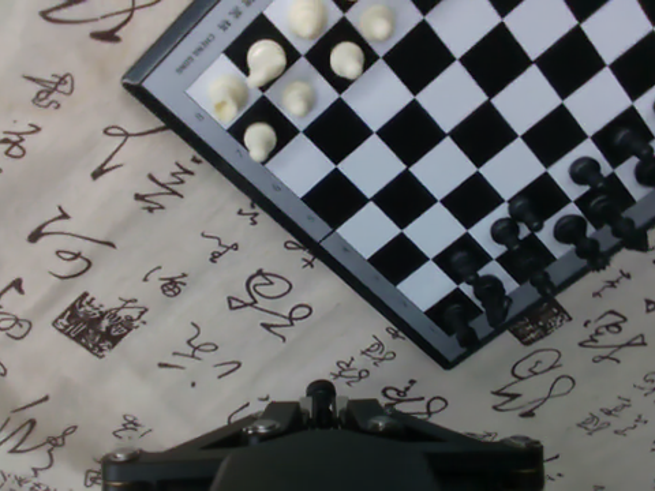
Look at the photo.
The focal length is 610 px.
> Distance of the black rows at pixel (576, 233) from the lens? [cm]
28.3
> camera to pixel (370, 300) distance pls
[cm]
30.9
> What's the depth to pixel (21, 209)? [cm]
28.4
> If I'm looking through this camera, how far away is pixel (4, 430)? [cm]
32.3
